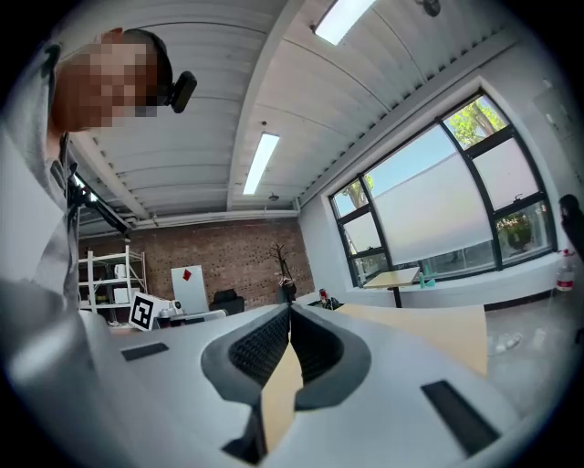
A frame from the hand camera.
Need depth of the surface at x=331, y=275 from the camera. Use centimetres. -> 312.1 centimetres
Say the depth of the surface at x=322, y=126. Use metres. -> 1.611 metres
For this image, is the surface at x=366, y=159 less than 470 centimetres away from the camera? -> yes
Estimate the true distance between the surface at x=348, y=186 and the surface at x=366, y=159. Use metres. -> 0.772 metres
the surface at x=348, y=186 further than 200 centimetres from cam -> yes
